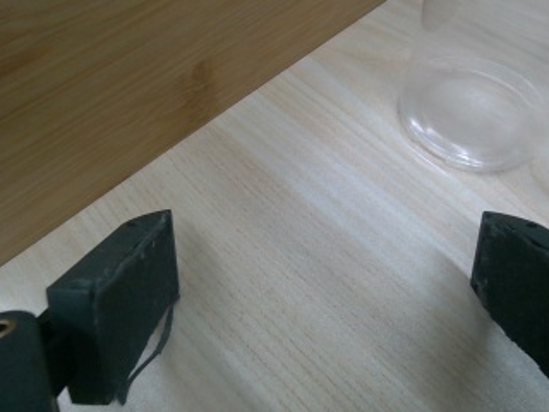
Estimate, in the real 3D scene, the distance from pixel (265, 31) to pixel (345, 366). No need to be exact. Tell me briefly.

The distance from pixel (265, 31) to pixel (345, 366) is 103 mm.

Give me the depth of pixel (189, 114). No need to be exact. Tell me briefly.

The camera's distance to pixel (189, 114) comes out to 121 mm.

how far away is pixel (4, 254) from pixel (422, 290)
No need to be exact. Use a full sentence.

Taking depth into account, pixel (422, 290) and pixel (4, 254) are 115 mm apart.

Pixel (345, 366) nearer to the lens than pixel (132, 136)? Yes or no?

Yes.

nearer the camera? pixel (422, 290) or pixel (265, 31)
Use a full sentence.

Between pixel (265, 31) and pixel (422, 290), the nearer to the camera turns out to be pixel (422, 290).

What is the Euclidean distance between pixel (347, 157) and pixel (132, 136)? No need to be exact. Use a full sentence.

Pixel (132, 136) lies at a distance from pixel (347, 157) of about 66 mm.

